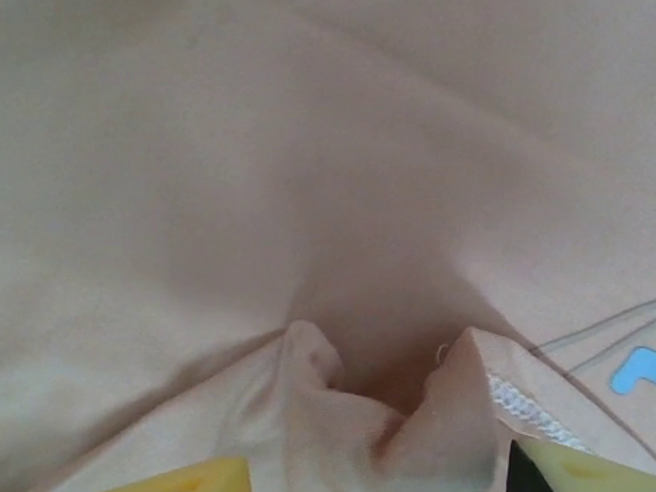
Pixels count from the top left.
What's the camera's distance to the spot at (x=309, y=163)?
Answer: I'd say 0.114 metres.
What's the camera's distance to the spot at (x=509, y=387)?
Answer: I'd say 0.120 metres.
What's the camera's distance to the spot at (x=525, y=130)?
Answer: I'd say 0.112 metres.
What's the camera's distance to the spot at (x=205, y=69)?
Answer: I'd say 0.108 metres.
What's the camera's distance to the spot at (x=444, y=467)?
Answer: I'd say 0.107 metres.
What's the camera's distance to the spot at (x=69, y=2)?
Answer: I'd say 0.104 metres.
